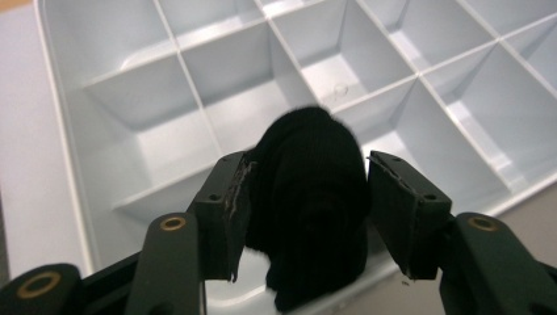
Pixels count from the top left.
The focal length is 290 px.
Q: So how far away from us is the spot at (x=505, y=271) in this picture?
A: 0.051 m
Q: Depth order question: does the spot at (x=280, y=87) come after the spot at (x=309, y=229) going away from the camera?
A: Yes
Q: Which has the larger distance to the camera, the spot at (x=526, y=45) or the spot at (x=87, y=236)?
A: The spot at (x=526, y=45)
